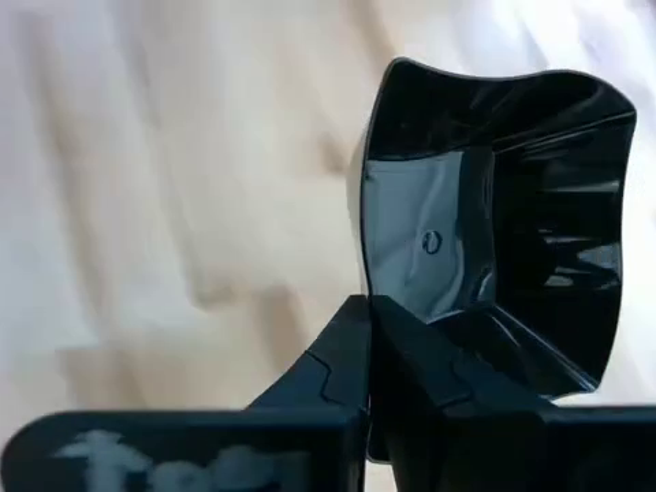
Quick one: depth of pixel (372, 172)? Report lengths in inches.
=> 5.3 inches, roughly.
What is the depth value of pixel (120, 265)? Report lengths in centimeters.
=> Roughly 19.6 centimeters from the viewpoint.
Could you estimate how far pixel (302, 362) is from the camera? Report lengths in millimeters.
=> Roughly 71 millimeters from the viewpoint.
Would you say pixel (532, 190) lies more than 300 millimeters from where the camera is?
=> no
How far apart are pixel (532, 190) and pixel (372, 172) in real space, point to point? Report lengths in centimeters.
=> About 5.2 centimeters apart.
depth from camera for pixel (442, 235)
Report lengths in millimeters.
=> That's 141 millimeters.
